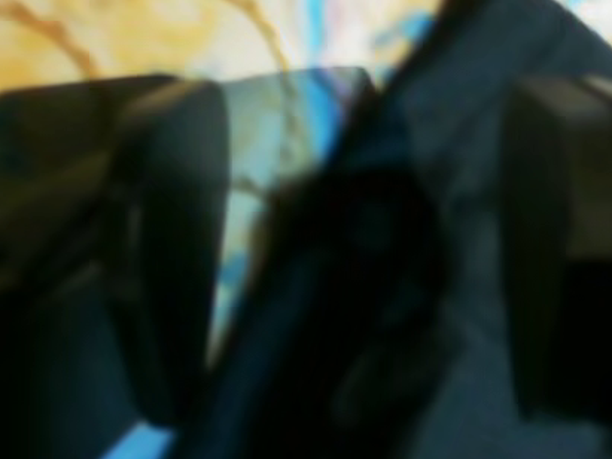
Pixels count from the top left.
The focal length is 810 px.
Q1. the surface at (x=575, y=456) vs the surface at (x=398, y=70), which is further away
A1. Ranking the surface at (x=575, y=456) and the surface at (x=398, y=70) by depth, the farther comes out as the surface at (x=575, y=456).

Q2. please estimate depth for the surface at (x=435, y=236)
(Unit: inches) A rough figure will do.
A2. Measured from the camera, the surface at (x=435, y=236) is 6 inches away.

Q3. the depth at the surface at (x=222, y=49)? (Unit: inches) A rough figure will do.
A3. The z-distance from the camera to the surface at (x=222, y=49) is 5 inches.

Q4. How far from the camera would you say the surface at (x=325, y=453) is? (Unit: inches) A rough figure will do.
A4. The surface at (x=325, y=453) lies at roughly 6 inches from the camera.

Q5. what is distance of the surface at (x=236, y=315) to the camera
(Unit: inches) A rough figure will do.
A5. Judging by eye, the surface at (x=236, y=315) is 5 inches from the camera.

